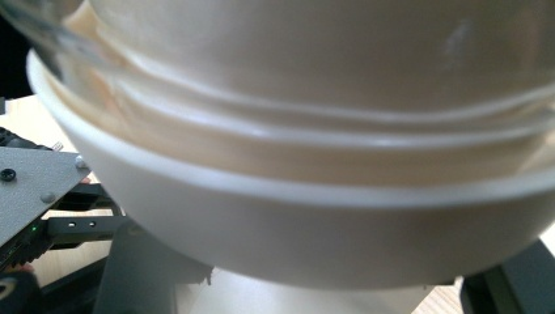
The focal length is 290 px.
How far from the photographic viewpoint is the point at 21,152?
0.364 feet

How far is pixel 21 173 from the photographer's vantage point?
10.8 cm

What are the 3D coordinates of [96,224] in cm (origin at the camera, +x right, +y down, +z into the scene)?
(-10.9, 4.1, 17.0)

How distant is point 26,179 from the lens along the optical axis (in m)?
0.108

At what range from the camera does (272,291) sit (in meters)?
0.192

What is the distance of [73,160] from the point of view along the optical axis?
10.7 centimetres

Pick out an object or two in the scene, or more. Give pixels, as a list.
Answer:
- lowest cup (327, 229)

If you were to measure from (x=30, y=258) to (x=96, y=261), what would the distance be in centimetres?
6.5

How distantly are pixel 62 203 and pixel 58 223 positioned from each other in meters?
0.012

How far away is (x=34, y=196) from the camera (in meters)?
0.108

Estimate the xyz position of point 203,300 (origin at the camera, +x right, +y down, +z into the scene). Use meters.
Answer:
(-0.048, 0.094, 0.186)

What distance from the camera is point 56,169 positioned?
0.380 ft

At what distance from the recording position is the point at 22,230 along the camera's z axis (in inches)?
4.28
